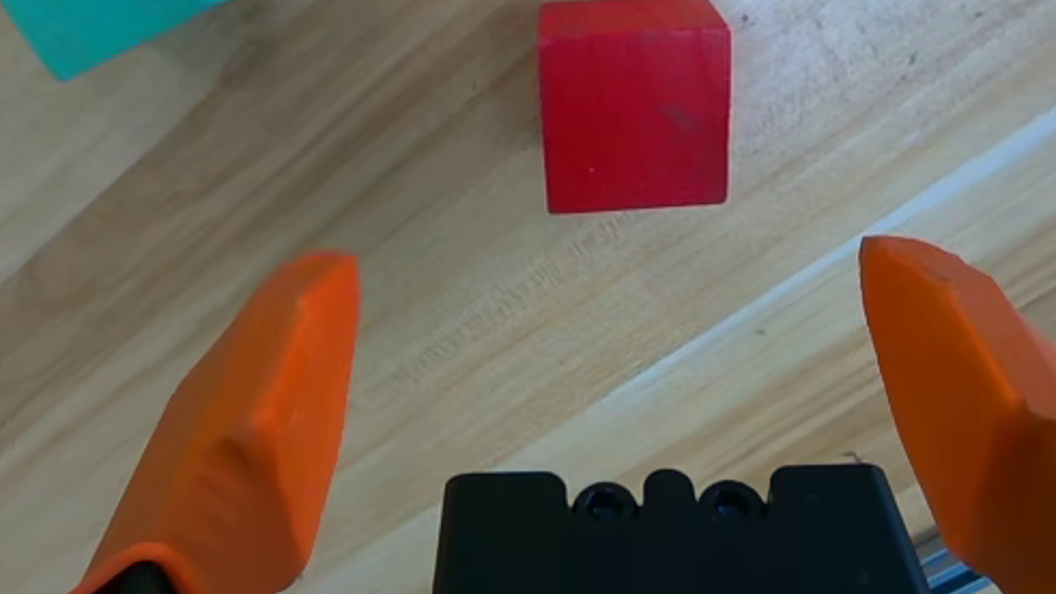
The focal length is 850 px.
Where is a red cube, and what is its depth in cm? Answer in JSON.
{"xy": [635, 69], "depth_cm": 17.4}
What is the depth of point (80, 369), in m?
0.254
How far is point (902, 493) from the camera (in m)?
0.278
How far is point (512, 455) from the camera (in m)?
0.268
